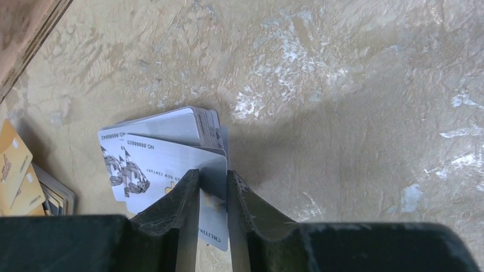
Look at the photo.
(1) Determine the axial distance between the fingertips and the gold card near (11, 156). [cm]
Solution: 8.6 centimetres
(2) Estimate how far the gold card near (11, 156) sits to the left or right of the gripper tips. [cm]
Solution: left: 20.3 centimetres
